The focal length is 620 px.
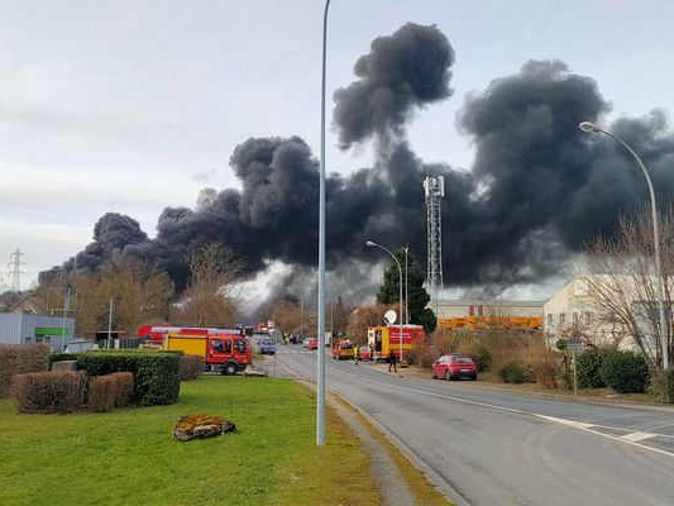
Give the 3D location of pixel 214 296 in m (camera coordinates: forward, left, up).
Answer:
(50.41, 10.06, -3.58)

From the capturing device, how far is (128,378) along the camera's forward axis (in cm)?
1603

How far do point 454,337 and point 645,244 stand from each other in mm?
18124

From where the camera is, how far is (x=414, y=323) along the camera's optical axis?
6209 centimetres

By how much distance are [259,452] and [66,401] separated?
798 cm

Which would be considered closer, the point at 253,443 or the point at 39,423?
the point at 253,443

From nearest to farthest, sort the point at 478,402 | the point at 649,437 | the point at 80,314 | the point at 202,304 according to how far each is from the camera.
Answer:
the point at 649,437, the point at 478,402, the point at 202,304, the point at 80,314

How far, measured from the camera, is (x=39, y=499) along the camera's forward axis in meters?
7.04

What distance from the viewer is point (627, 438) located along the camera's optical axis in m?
11.9

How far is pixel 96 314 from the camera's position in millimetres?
57678

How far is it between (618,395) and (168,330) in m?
25.1

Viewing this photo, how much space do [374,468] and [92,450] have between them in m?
4.71

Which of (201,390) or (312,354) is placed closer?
(201,390)

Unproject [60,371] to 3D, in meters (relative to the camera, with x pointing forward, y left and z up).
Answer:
(15.45, 6.96, -2.97)

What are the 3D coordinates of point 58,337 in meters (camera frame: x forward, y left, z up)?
(48.21, 21.82, -6.60)

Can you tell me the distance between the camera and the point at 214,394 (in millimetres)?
20378

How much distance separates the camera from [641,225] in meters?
23.1

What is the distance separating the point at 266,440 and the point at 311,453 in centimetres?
141

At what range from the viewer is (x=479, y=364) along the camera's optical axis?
36.1 m

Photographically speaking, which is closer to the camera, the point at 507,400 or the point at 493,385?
the point at 507,400

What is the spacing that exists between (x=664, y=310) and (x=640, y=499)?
1641 centimetres

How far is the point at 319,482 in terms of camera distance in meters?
7.35

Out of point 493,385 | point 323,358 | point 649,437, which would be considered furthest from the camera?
point 493,385
